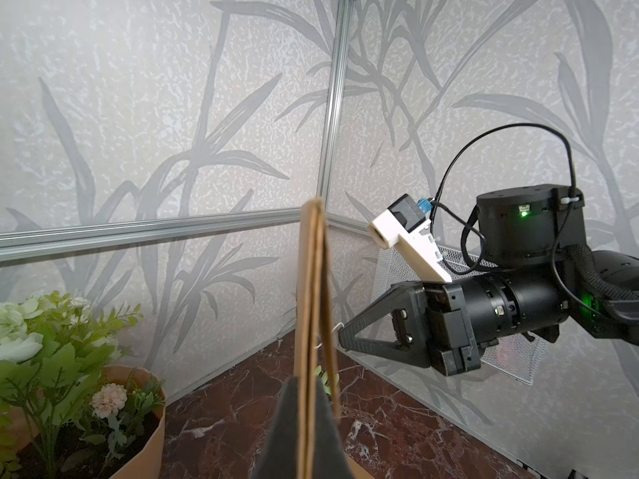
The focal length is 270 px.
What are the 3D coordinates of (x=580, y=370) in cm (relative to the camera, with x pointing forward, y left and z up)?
(57.9, -52.7, -24.9)

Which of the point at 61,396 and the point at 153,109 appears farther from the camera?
the point at 153,109

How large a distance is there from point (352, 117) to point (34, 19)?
67.9 centimetres

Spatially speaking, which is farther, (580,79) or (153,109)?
(580,79)

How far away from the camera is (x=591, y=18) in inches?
20.06

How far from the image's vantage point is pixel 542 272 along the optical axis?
0.26 metres

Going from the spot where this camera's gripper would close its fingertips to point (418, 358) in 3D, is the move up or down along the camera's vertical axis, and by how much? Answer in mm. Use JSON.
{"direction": "down", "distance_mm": 50}

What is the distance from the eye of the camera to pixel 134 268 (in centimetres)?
49.9

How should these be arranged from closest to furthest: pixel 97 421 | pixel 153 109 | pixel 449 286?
pixel 449 286
pixel 97 421
pixel 153 109

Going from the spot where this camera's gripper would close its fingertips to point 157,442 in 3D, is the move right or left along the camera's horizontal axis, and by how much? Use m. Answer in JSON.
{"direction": "left", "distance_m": 0.219}

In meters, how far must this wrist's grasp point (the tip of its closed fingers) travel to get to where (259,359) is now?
0.74

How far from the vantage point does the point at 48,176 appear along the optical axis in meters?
0.37

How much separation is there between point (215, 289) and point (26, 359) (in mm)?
391

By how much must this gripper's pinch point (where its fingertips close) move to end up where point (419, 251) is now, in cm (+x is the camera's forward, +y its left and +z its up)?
(16.2, -9.9, 3.9)

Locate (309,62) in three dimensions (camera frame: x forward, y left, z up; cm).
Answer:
(72.6, 2.9, 45.0)

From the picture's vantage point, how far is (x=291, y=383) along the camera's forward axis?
0.290 feet

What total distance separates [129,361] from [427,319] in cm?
59.4

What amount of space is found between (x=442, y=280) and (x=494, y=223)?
68 millimetres

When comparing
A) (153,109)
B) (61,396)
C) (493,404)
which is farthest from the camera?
(493,404)

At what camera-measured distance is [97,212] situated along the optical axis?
43.1 centimetres

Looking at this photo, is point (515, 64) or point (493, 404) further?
point (493, 404)

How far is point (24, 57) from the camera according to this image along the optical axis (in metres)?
0.33

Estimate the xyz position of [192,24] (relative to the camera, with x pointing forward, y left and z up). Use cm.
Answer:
(47.6, 23.4, 37.0)

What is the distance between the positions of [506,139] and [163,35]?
0.70 meters

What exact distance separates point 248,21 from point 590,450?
109.9 centimetres

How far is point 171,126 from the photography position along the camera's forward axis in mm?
492

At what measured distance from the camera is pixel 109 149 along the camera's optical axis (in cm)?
42.4
